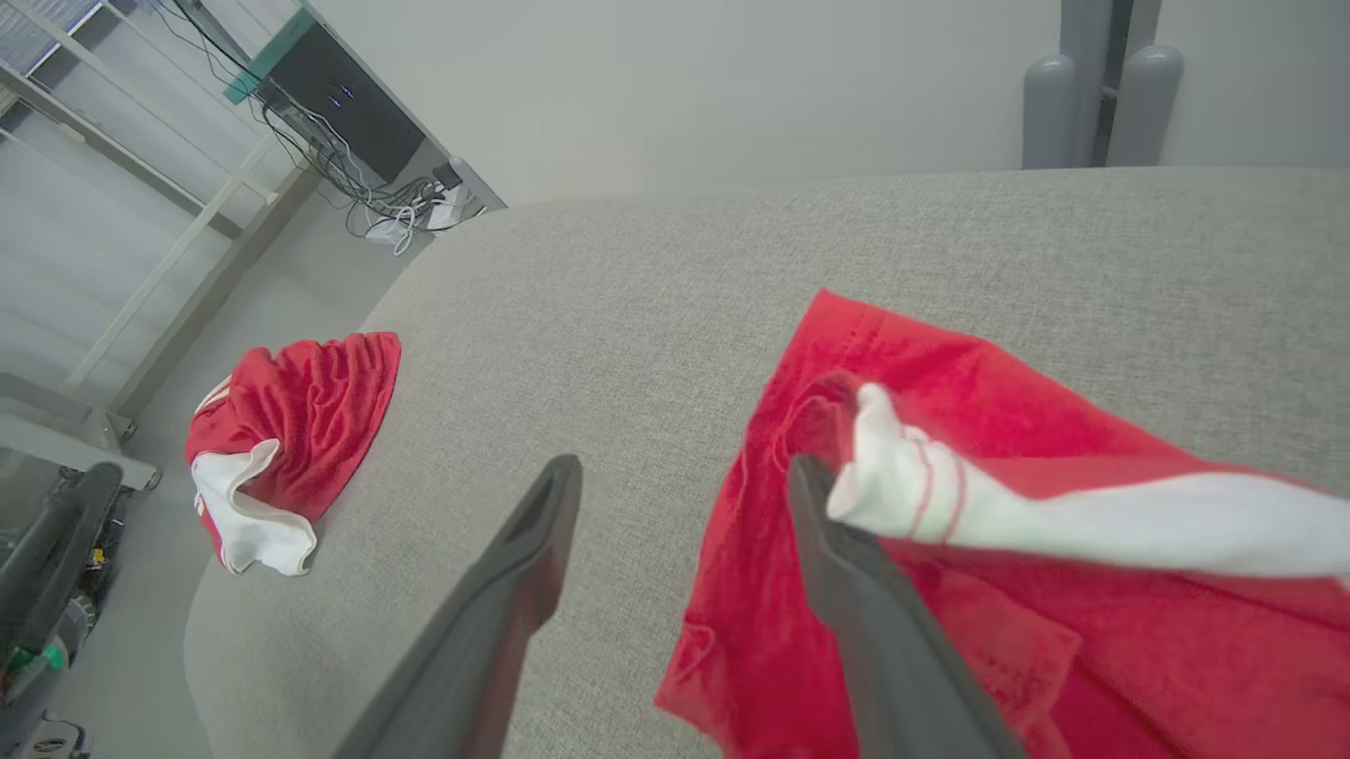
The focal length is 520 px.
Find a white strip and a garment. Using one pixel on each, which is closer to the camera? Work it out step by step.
White strip: at (152, 275), depth ≈ 200.8 cm
Garment: at (288, 420), depth ≈ 36.1 cm
Compare the depths: 36.1 < 200.8
Closer to the camera: garment
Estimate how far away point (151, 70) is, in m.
1.842
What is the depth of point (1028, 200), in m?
0.235
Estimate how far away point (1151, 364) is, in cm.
17.0
